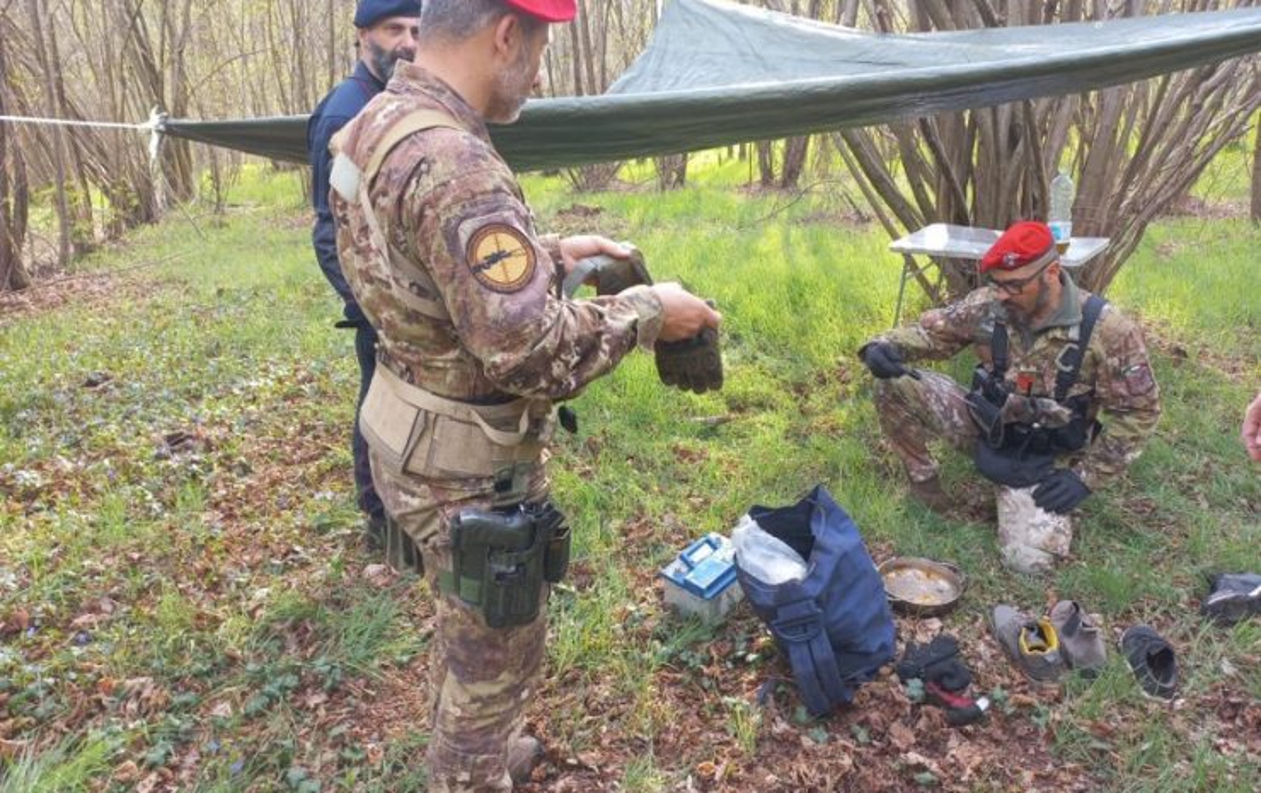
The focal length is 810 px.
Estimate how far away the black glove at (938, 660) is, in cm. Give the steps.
Edge pixels: (897, 671), (970, 671)
Physical size across the line of sight ≈ 23.9 cm
Size in the image = 970 − 897 = 73 px
Distance from the camera = focal length × physical size ÷ size in the image = 810 × 23.9 ÷ 73 = 265.2 cm
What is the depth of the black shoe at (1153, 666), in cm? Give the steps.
Edge pixels: (1132, 626), (1171, 698)
Physical size across the line of sight ≈ 26.3 cm
Size in the image = √((1171 − 1132)² + (698 − 626)²) = 82 px
Distance from the camera = focal length × physical size ÷ size in the image = 810 × 26.3 ÷ 82 = 259.8 cm
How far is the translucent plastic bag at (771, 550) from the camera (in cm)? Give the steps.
Edge pixels: (733, 527), (802, 578)
Physical size across the line of sight ≈ 28.4 cm
Size in the image = √((802 − 733)² + (578 − 527)²) = 86 px
Distance from the camera = focal length × physical size ÷ size in the image = 810 × 28.4 ÷ 86 = 267.5 cm
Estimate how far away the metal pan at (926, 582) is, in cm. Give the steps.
Edge pixels: (878, 571), (965, 587)
Physical size across the line of sight ≈ 33.5 cm
Size in the image = √((965 − 878)² + (587 − 571)²) = 88 px
Distance from the camera = focal length × physical size ÷ size in the image = 810 × 33.5 ÷ 88 = 308.4 cm
